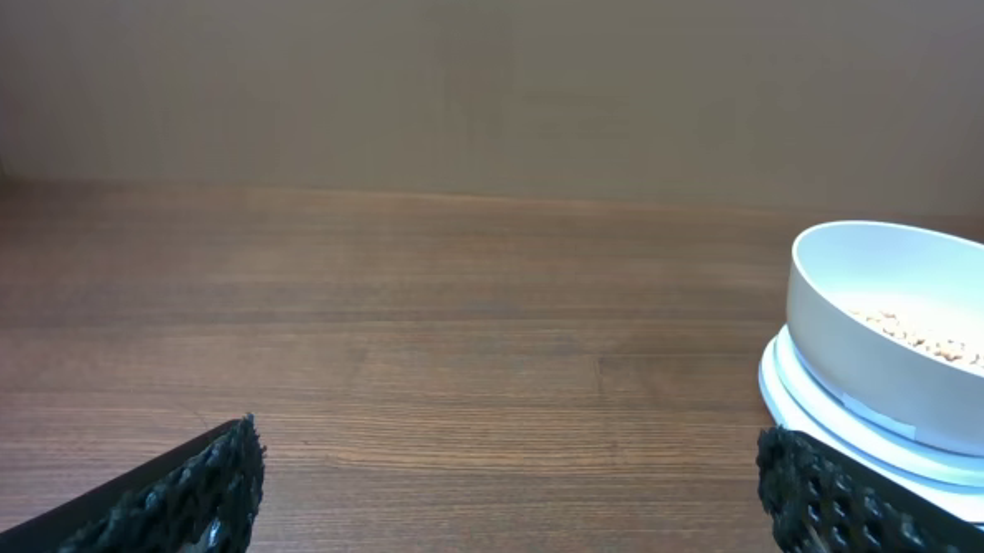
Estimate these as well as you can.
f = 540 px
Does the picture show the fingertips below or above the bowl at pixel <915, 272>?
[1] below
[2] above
[1] below
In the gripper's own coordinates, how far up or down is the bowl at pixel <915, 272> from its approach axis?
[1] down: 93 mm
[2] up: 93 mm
[1] down: 93 mm
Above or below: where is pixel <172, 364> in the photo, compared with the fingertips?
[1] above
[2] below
[1] above
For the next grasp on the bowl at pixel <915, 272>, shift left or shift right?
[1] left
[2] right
[2] right
